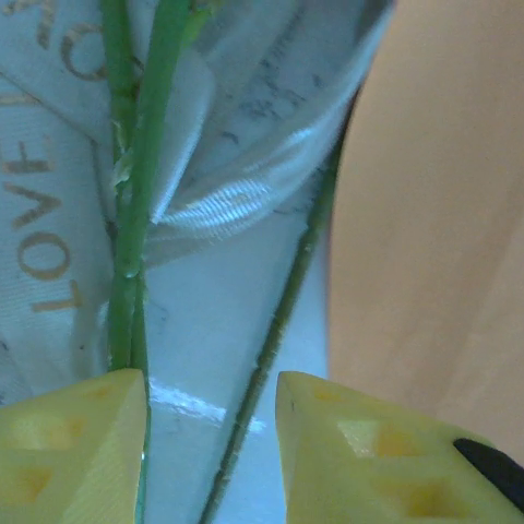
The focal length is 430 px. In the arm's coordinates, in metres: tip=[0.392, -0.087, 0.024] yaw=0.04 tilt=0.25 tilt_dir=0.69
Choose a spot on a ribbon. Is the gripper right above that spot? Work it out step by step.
Ribbon: pixel (24, 229)
Where the gripper would land: (203, 362)
Error right in the picture: about -0.037 m
Error up in the picture: about 0.035 m
Picture right, in the arm's axes = (cos(yaw), sin(yaw)) = (cos(0.04), sin(0.04)) = (0.999, 0.040)
Picture up, in the arm's axes = (-sin(yaw), cos(yaw)) = (-0.040, 0.999)
Move = error right * picture right + error up * picture up = -0.037 * (0.999, 0.040) + 0.035 * (-0.040, 0.999) = (-0.038, 0.033) m
Goal = tip + move = (0.392, -0.087) + (-0.038, 0.033) = (0.354, -0.054) m
Distance to move = sqrt((-0.038)^2 + 0.033^2) = 0.050 m
Lined up (within 0.02 m)? 0.050 >= 0.02, so no
